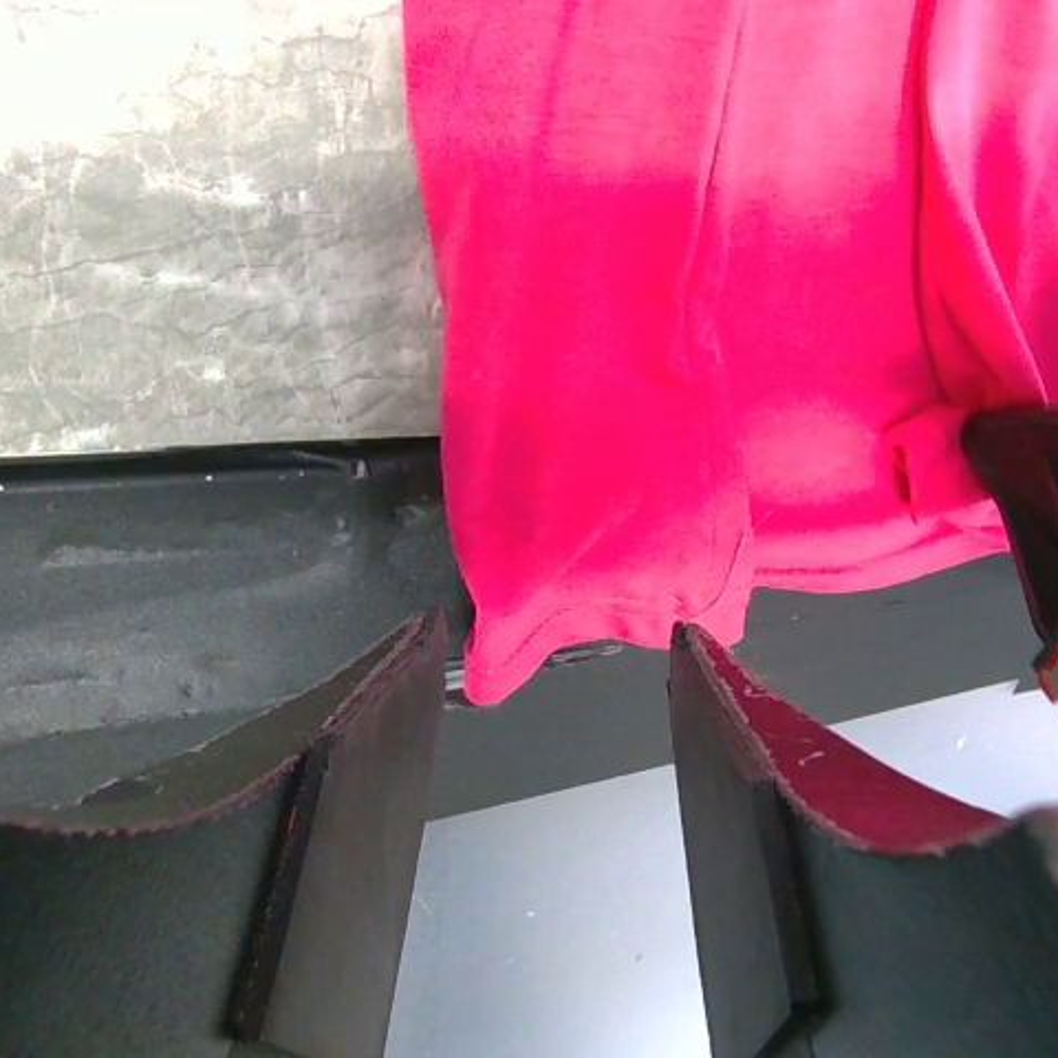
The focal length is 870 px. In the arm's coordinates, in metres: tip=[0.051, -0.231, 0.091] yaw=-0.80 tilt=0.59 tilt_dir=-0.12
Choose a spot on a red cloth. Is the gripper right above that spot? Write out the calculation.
Red cloth: at (757, 241)
Where the gripper would land: (415, 458)
Gap right in the picture ≈ 0.093 m
Gap up in the picture ≈ 0.045 m
Picture right, in the arm's axes = (cos(yaw), sin(yaw)) = (cos(-0.80), sin(-0.80)) = (0.697, -0.717)
Picture up, in the arm's axes = (-sin(yaw), cos(yaw)) = (0.717, 0.697)
Move = gap right × picture right + gap up × picture up = 0.093 × (0.697, -0.717) + 0.045 × (0.717, 0.697) = (0.097, -0.035) m
Target = tip + move = (0.051, -0.231) + (0.097, -0.035) = (0.148, -0.266) m
Length of the move = √(0.097² + (-0.035)²) = 0.103 m
Lined up (within 0.02 m)? 0.103 ≥ 0.02, so no
